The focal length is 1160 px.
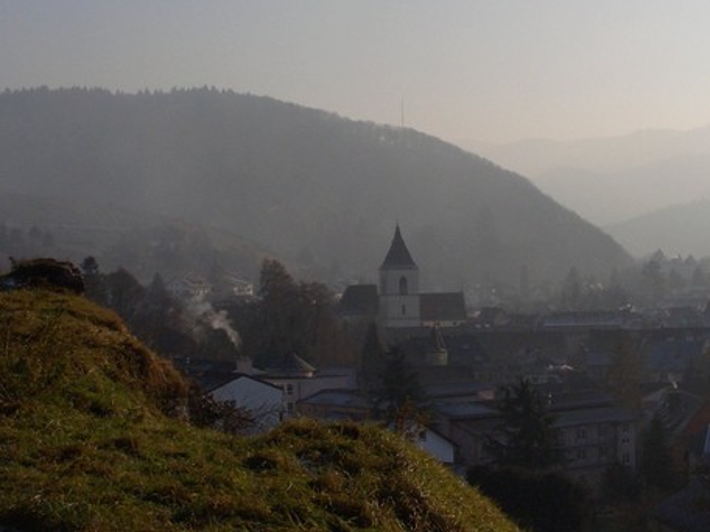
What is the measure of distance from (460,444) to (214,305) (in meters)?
40.3

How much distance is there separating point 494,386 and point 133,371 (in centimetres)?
4270

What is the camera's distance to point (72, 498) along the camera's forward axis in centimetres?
580

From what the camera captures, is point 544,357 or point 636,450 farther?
point 544,357

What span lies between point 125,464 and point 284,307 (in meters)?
52.9

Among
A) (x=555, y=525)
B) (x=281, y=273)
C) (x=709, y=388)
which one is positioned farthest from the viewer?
(x=281, y=273)

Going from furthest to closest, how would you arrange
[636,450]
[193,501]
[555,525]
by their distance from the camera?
[636,450], [555,525], [193,501]

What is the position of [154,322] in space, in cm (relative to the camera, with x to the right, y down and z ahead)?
(-649, 185, 3872)

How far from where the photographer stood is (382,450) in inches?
316

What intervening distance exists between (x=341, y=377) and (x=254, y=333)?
13381mm

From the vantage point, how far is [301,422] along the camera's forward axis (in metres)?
8.58

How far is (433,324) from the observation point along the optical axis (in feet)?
259

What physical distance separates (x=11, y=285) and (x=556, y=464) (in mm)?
21177

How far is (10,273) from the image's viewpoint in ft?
46.0

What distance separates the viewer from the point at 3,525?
5.44m

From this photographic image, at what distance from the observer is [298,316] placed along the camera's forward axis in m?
59.3

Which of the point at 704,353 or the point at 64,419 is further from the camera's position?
the point at 704,353

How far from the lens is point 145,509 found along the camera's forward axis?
5.86 meters

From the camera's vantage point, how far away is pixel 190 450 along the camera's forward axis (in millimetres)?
7313

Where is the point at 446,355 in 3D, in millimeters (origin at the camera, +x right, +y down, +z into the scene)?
(4719, 4615, 59609)

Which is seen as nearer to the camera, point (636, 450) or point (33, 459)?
point (33, 459)

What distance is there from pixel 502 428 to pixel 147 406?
76.8 feet

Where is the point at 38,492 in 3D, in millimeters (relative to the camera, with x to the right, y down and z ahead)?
(-1537, 1105, 5862)
